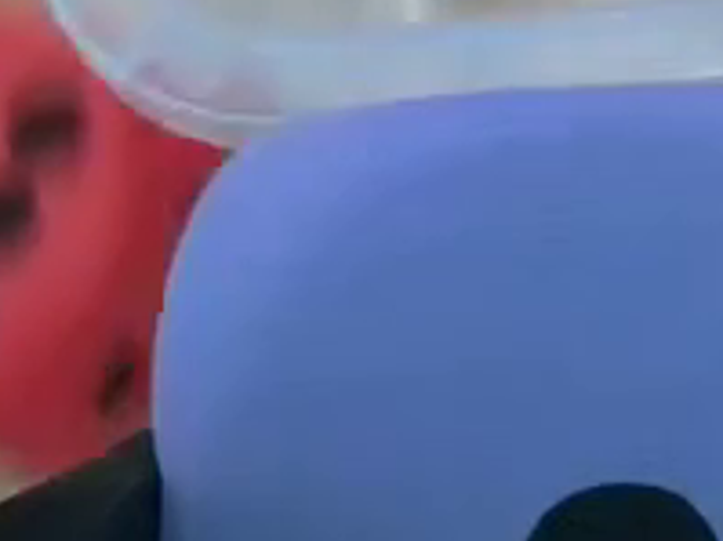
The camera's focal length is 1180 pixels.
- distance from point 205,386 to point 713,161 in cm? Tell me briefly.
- Just about 4.2cm.
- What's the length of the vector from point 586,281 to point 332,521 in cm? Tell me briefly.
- Close to 2.6cm.
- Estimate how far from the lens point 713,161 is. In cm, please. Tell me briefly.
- Roughly 8.7cm.
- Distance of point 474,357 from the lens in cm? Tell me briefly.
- Close to 8.8cm.
